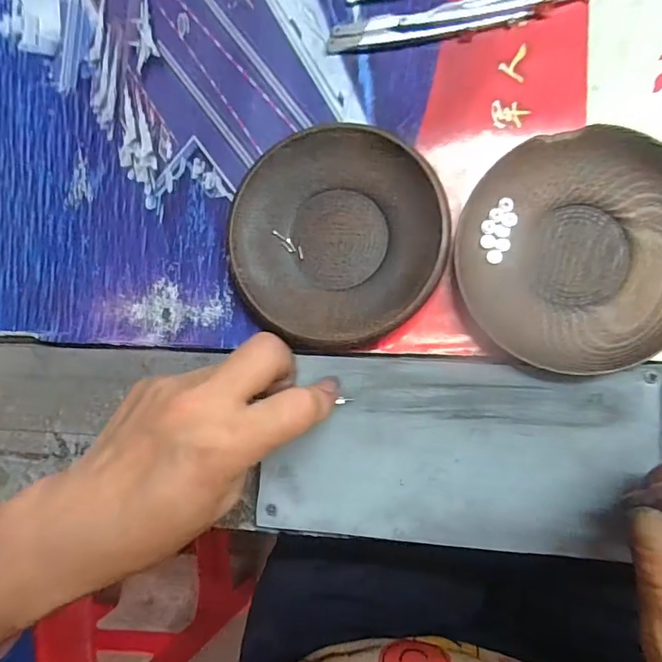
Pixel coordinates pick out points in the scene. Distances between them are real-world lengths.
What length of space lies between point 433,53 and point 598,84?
8.6 cm

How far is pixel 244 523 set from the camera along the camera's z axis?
261 millimetres

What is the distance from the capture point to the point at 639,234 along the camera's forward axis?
0.751 ft

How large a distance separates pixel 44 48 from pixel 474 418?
1.109 feet

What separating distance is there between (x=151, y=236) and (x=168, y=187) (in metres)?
0.030

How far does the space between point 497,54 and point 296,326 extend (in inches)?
7.00

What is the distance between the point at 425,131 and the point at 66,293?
0.229 metres

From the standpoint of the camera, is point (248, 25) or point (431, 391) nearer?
point (431, 391)

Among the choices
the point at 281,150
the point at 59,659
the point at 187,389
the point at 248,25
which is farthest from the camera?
the point at 59,659

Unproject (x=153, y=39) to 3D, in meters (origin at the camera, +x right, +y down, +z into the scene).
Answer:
(-0.104, -0.171, 0.292)

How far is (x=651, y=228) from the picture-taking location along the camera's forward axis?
227 mm

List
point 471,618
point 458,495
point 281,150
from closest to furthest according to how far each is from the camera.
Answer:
point 458,495 → point 281,150 → point 471,618

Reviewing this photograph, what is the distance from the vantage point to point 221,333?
0.269 m

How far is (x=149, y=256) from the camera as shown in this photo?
0.283 m

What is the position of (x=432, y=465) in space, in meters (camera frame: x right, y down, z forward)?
(0.052, 0.069, 0.235)

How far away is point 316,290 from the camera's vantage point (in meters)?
0.256

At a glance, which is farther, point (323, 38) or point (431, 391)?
point (323, 38)

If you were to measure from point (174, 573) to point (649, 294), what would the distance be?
1043 mm

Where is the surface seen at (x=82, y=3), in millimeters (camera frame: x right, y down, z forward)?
(-151, -199, 305)

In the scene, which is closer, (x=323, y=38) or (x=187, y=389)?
(x=187, y=389)

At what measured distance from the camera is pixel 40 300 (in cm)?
29.4

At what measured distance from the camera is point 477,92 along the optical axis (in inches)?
10.02

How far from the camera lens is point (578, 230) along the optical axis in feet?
0.776
